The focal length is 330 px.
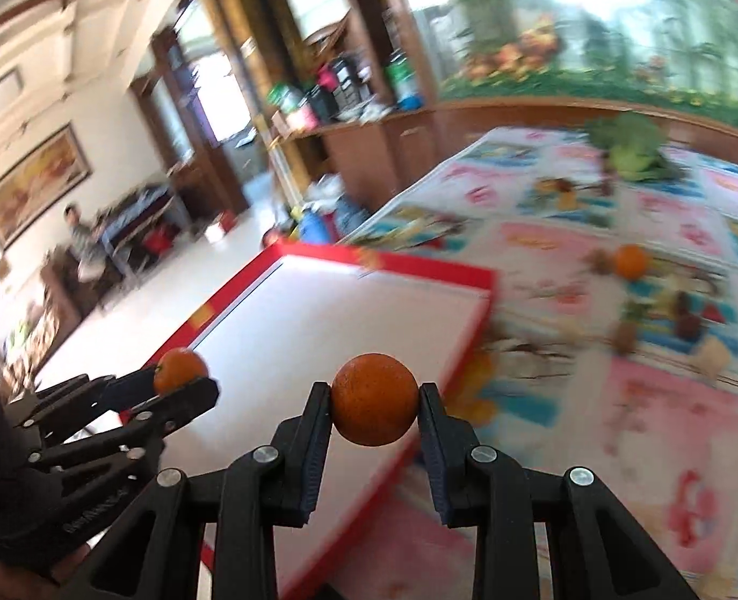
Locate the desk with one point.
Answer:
(674, 426)

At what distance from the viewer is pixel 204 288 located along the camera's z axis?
7.200 feet

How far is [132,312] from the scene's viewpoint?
2.404 metres

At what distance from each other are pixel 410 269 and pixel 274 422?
0.154 meters

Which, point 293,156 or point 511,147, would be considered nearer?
point 511,147

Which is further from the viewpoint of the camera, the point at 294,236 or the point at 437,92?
the point at 294,236

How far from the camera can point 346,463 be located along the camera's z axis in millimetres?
168

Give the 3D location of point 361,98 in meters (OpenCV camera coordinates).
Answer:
(-0.043, -1.073, 1.526)

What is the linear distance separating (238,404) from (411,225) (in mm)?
261

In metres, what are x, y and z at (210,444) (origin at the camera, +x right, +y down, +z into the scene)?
(-0.113, 0.102, 0.199)

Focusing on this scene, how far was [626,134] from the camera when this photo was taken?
0.297 metres

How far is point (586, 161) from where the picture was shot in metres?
0.399

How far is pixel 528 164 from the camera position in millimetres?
437

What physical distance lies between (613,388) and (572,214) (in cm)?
22.5

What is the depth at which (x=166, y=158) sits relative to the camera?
11.945ft

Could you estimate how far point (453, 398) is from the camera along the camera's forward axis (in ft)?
0.629

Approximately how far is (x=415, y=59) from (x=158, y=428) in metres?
1.547

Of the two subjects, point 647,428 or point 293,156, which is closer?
point 647,428
